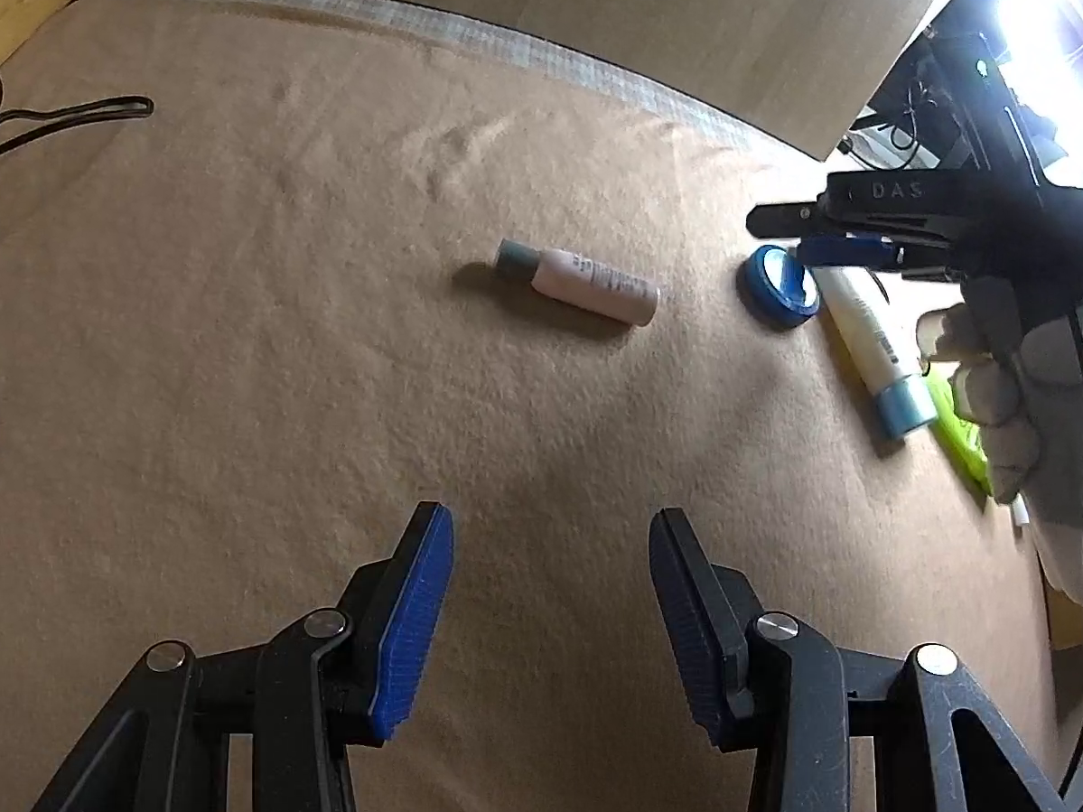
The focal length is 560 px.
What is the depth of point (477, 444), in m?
0.198
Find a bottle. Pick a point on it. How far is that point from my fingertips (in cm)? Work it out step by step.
Where the fingertips would meet: at (550, 514), depth ≈ 13.1 cm
Bottle: at (560, 275), depth ≈ 22.6 cm
Ahead = object depth - fingertip depth = 22.6 - 13.1 = 9.5 cm
Right of the fingertips ≈ 0.4 cm
Down from the fingertips ≈ -7.4 cm
Straight-line distance = √(ahead² + right² + down²) = √(9.5² + 0.4² + (-7.4)²) = 12.0 cm
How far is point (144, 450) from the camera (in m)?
0.150
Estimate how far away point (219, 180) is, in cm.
20.6
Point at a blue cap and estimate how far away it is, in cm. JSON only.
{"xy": [907, 405], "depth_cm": 27.2}
